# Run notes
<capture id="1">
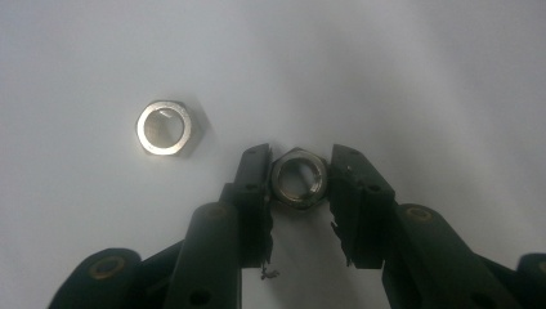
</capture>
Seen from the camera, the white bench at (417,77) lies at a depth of 12 cm.
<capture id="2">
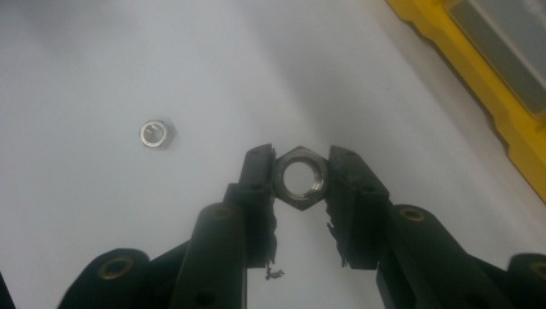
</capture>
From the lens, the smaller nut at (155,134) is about 23 cm away.
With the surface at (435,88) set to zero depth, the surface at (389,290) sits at -16 cm.
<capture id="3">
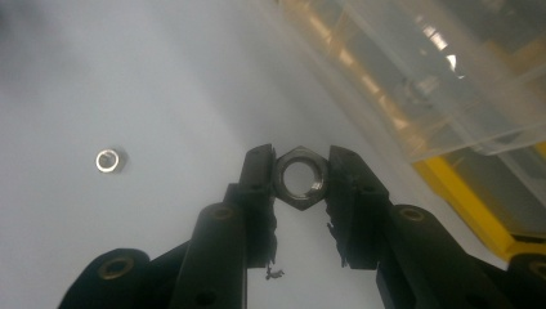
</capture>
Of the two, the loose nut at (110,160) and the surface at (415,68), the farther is the loose nut at (110,160).
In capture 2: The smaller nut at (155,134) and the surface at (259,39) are 12 cm apart.
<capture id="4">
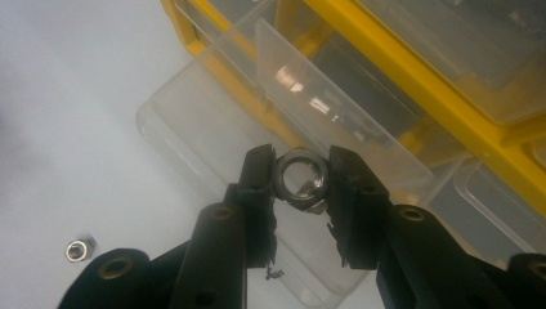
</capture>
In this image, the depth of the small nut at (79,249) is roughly 29 cm.
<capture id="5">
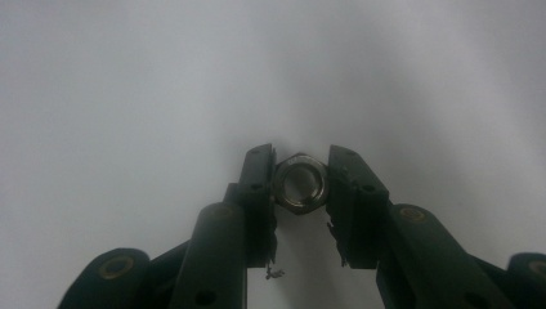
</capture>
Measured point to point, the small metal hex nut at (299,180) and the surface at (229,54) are 7 cm apart.
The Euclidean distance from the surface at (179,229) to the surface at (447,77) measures 14 cm.
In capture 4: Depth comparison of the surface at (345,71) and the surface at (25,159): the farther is the surface at (25,159).
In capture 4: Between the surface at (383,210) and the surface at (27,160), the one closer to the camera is the surface at (383,210).
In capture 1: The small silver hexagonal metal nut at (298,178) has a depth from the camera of 9 cm.
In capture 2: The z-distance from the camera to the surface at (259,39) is 24 cm.
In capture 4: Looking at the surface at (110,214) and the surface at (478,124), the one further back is the surface at (110,214).
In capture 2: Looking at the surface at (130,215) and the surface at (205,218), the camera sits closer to the surface at (205,218).
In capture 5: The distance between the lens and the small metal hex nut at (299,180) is 9 cm.
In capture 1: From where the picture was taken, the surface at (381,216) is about 7 cm away.
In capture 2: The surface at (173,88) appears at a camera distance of 23 cm.
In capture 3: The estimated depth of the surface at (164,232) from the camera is 25 cm.
